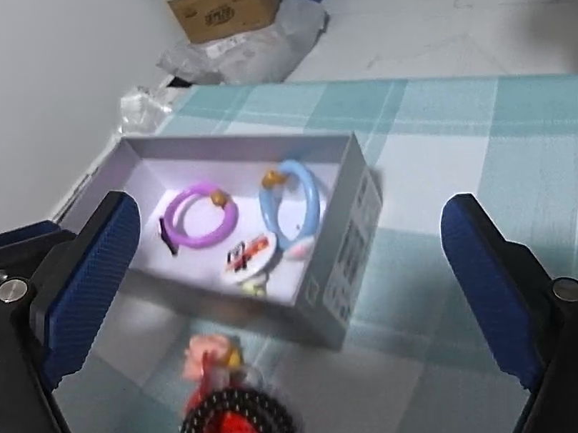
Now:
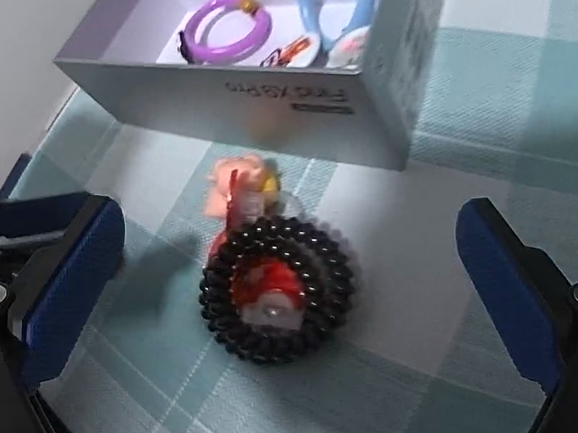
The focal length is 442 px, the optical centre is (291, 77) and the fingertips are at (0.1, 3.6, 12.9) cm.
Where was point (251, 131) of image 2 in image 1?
[220, 314]
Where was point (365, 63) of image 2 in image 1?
[300, 294]
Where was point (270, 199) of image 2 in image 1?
[234, 370]
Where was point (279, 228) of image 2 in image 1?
[240, 395]
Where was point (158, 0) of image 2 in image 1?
[141, 180]
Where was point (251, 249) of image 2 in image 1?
[218, 409]
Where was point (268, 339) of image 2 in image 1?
out of view
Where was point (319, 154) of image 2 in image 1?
[274, 334]
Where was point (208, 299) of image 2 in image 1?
out of view
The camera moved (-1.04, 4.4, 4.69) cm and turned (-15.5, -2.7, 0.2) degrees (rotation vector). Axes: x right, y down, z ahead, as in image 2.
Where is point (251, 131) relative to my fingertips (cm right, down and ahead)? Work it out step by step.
In image 1: (220, 314)
Lens distortion: too large to triangulate
Depth by eye ≈ 18.8 cm
Right of the camera = (x - centre x) · depth / focal length = (251 - 291) · 18.8 / 442 = -1.7 cm
Down from the camera = (y - centre y) · depth / focal length = (131 - 77) · 18.8 / 442 = 2.3 cm
Offset = (right, down, depth) - fingertips = (-1.7, 2.3, 18.8) - (0.1, 3.6, 12.9) = (-1.8, -1.3, 5.9) cm
Would closing now pinch that exact spot? no
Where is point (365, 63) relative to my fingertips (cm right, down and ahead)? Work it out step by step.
In image 1: (300, 294)
Lens distortion: too large to triangulate
Depth by eye ≈ 12.7 cm
Right of the camera = (x - centre x) · depth / focal length = (365 - 291) · 12.7 / 442 = 2.1 cm
Down from the camera = (y - centre y) · depth / focal length = (63 - 77) · 12.7 / 442 = -0.4 cm
Offset = (right, down, depth) - fingertips = (2.1, -0.4, 12.7) - (0.1, 3.6, 12.9) = (2.0, -4.0, -0.2) cm
Would closing now pinch that exact spot? no
